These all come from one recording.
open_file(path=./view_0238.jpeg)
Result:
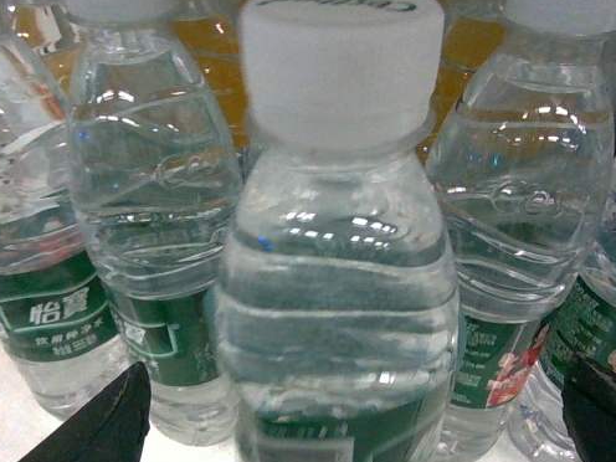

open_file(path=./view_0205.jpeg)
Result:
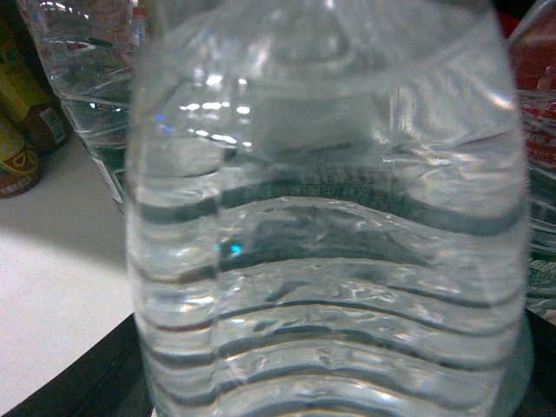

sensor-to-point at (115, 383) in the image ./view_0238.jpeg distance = 9.0 centimeters.
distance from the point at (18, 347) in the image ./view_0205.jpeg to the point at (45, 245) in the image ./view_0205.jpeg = 9.1 centimeters.
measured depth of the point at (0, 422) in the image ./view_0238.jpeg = 26.7 centimeters.
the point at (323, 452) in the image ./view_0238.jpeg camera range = 9.9 centimeters.
